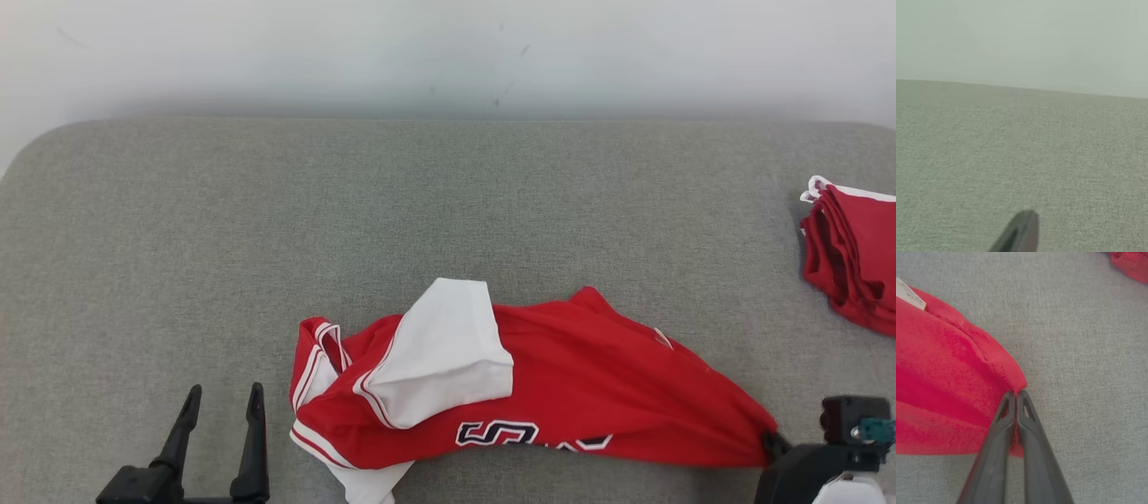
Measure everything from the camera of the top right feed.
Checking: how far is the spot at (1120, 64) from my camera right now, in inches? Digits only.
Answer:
23.3
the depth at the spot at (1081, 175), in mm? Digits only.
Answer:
298
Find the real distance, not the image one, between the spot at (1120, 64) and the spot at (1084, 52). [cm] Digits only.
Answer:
5.2
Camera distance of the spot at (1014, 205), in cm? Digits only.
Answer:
27.3
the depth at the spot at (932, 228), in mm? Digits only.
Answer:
263
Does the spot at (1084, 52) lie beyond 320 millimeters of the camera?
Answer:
Yes.
